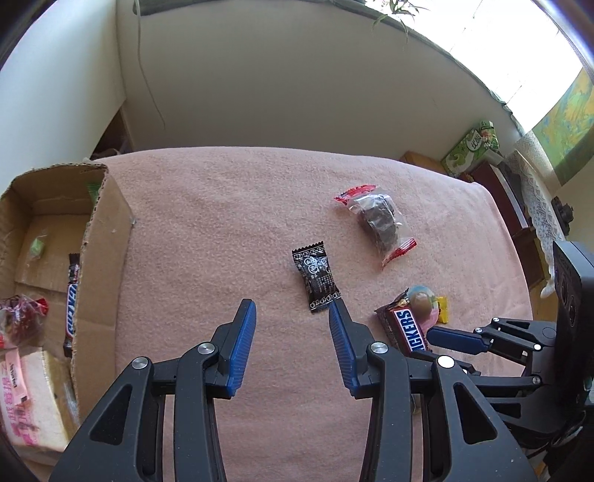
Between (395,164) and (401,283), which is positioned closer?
(401,283)

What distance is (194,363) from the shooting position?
0.068 metres

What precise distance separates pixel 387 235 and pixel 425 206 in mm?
109

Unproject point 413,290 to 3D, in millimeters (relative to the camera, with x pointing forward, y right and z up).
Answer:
(190, 113, -41)

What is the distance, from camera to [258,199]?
19.8 centimetres

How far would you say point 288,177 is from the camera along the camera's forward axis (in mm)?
217

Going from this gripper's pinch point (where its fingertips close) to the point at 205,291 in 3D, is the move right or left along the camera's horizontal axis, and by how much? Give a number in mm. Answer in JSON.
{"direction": "left", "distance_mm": 63}

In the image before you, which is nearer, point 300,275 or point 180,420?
point 180,420

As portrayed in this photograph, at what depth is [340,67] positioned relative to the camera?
438mm

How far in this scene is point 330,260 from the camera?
0.627ft

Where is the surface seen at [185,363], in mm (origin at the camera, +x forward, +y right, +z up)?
(68, -39, -42)

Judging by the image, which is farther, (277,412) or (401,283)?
(401,283)

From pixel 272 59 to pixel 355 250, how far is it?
1.627ft

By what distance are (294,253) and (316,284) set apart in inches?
1.15

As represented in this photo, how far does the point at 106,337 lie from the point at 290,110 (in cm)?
63.1

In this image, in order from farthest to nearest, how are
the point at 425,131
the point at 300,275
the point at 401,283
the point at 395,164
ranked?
the point at 425,131, the point at 395,164, the point at 401,283, the point at 300,275

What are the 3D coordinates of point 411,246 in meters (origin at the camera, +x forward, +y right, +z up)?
(0.209, 0.120, 0.000)

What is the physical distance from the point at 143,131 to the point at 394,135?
806 mm

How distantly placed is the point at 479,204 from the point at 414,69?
43.6 cm

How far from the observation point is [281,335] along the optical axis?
15.7cm

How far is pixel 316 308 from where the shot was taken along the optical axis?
0.171m

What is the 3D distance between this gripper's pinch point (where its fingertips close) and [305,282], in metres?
0.046

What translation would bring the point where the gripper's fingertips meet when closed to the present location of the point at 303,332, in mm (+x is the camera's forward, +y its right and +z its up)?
(31, 8, -30)

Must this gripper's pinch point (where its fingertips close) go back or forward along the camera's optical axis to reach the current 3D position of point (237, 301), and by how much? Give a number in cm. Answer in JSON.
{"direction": "forward", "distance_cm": 2.8}

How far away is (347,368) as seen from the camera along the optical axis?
0.072m

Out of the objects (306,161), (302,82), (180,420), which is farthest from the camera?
(302,82)

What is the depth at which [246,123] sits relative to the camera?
1.844ft
